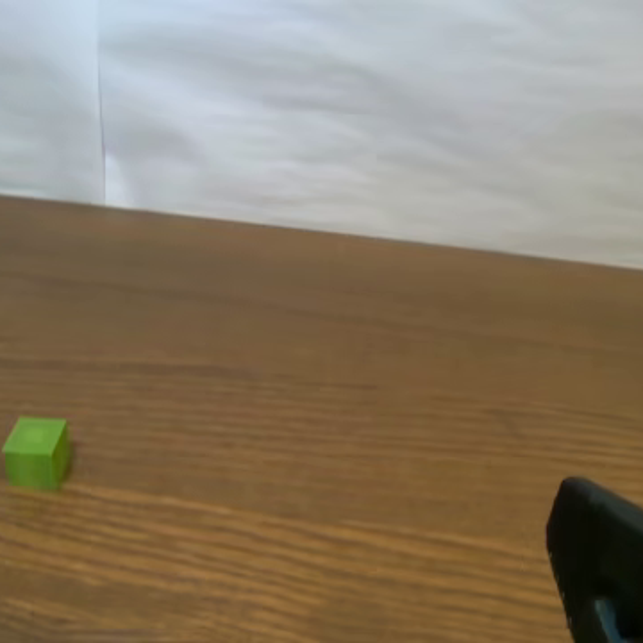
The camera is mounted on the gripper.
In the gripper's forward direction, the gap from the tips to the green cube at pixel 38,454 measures 0.16 m.
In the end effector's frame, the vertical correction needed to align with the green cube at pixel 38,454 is 0.13 m down.
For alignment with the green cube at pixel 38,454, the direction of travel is left.
